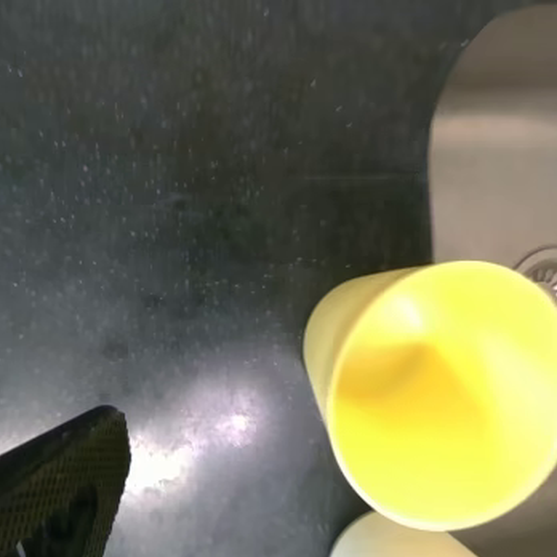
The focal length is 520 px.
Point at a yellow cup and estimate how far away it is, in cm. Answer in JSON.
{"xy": [455, 458], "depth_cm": 17.5}
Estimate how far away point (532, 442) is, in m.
0.161
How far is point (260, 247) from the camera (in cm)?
20.4
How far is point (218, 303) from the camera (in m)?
0.200
